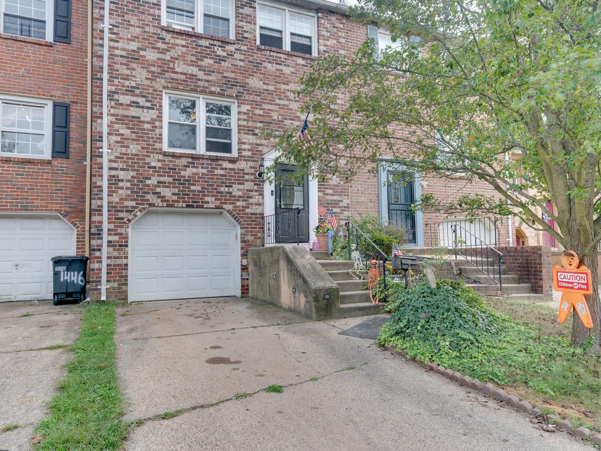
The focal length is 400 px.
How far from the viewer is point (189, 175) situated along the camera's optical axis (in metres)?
9.28

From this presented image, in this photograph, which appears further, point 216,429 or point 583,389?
point 583,389

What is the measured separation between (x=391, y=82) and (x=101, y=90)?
20.7ft

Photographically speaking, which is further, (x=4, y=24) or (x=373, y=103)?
(x=4, y=24)

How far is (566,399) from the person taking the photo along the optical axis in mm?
3497

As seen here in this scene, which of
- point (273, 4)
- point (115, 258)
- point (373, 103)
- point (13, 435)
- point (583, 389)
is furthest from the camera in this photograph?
point (273, 4)

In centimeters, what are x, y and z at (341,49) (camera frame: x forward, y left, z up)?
(1100, -115, 489)

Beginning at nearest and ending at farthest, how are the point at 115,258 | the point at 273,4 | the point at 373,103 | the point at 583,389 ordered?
1. the point at 583,389
2. the point at 373,103
3. the point at 115,258
4. the point at 273,4

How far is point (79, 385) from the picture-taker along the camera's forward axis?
12.3 feet

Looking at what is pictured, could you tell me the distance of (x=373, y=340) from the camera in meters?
5.41

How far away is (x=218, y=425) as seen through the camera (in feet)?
10.1

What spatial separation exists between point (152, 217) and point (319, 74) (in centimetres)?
548

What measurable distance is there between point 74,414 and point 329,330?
11.6ft

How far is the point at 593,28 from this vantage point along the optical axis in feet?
12.5

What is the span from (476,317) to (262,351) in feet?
9.23

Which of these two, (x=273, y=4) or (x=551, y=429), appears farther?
(x=273, y=4)

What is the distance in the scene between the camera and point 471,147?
208 inches

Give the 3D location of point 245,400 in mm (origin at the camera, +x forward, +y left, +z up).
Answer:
(3556, 492, -1564)

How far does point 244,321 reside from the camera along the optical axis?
6.73 m

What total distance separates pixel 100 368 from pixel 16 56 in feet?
27.8

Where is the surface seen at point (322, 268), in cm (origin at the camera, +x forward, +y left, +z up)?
(727, -41, -79)

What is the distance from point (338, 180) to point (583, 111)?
7100 mm

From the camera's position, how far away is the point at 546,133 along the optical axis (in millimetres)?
4192
